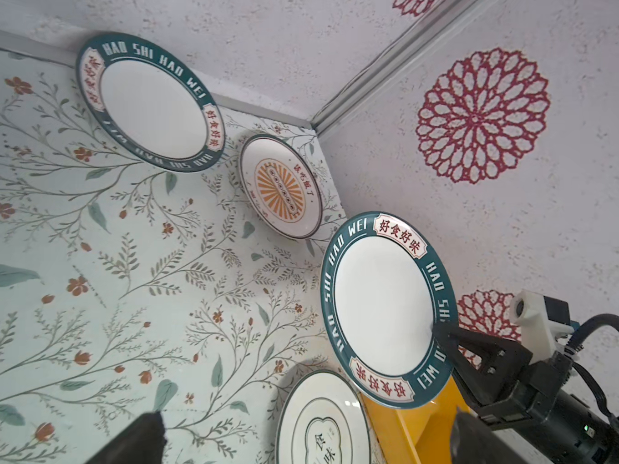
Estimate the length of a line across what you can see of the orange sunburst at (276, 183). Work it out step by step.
Physical span ≈ 10.9 cm
Opposite edges: (262, 162), (299, 218)
Span in the image = √((299 - 262)² + (218 - 162)²) = 67 px
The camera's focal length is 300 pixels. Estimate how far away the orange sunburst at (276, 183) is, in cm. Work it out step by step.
Distance from the camera = focal length × physical span / span in the image = 300 × 10.9 / 67 = 48.8 cm
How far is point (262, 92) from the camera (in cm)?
57.8
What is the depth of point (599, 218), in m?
0.462
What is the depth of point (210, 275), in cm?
38.0
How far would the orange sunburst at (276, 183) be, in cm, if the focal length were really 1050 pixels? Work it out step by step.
Distance from the camera = focal length × physical span / span in the image = 1050 × 10.9 / 67 = 170.8 cm
